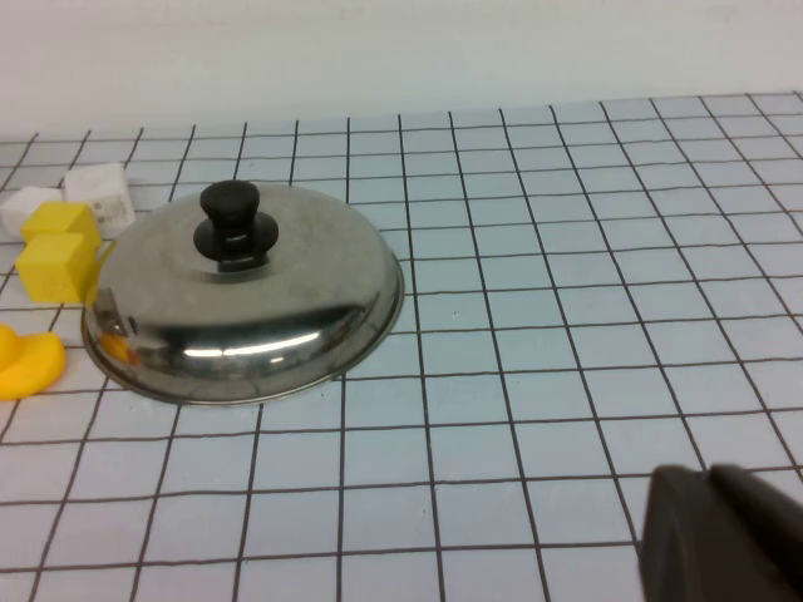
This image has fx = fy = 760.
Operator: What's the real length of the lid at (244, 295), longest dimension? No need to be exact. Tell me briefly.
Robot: Probably 202 millimeters.
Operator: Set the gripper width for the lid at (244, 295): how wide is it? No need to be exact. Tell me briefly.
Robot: It's about 135 millimeters across.
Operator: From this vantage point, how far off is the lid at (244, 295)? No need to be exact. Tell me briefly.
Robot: Depth: 453 millimeters.
